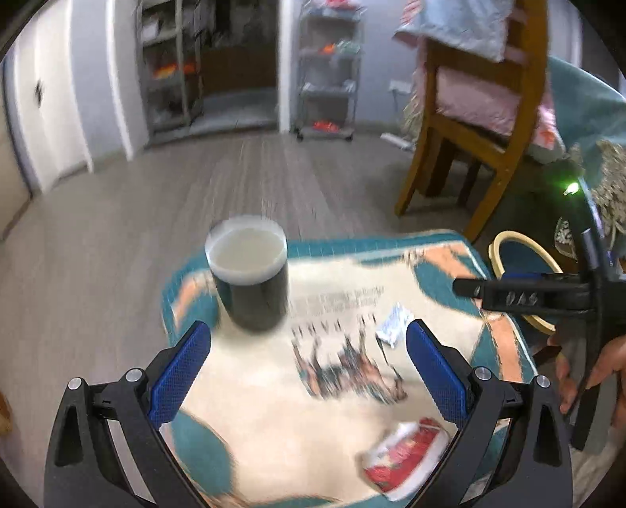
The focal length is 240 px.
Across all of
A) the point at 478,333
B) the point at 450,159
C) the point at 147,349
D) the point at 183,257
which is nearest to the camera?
the point at 478,333

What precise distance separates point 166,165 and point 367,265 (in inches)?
50.43

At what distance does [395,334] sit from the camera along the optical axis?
284 mm

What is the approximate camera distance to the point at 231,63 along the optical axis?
2250mm

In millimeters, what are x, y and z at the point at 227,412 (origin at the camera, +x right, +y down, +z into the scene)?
(-91, 170, 210)

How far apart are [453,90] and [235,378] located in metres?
0.76

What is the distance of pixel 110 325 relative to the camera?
478 mm

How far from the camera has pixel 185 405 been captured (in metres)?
0.21

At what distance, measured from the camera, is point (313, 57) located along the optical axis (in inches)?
43.58

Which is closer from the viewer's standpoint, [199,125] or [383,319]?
[383,319]

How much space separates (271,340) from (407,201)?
72.9 cm

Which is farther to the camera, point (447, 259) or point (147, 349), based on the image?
point (147, 349)

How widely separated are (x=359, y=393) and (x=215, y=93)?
136.03 inches

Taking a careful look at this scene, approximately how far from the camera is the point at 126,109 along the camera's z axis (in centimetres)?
108.0

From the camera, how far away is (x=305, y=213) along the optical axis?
32.95 inches

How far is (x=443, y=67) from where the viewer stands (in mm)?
456

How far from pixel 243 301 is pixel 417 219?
2.636ft

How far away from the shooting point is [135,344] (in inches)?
18.06

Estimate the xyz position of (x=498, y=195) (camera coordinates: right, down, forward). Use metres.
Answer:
(0.441, -0.139, 0.445)

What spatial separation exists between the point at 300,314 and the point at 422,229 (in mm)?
683

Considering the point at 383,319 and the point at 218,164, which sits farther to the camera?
the point at 218,164

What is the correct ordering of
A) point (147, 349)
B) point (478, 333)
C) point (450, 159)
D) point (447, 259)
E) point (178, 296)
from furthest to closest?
point (450, 159) > point (147, 349) > point (447, 259) > point (178, 296) > point (478, 333)

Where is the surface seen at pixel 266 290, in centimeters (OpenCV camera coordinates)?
(-4.4, 3.4, 22.6)
